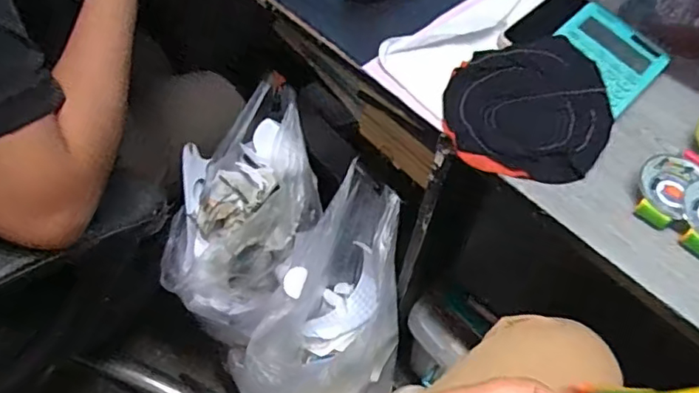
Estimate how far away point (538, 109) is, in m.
0.511
